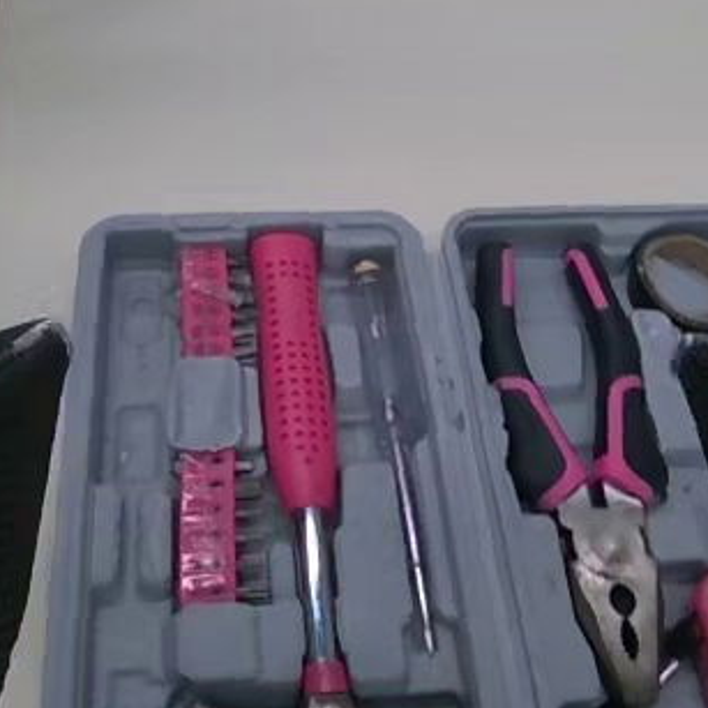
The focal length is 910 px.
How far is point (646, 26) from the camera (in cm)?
42.6
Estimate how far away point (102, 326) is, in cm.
30.1
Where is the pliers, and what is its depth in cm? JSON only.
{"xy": [598, 499], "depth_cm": 27.4}
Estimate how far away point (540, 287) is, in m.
0.323
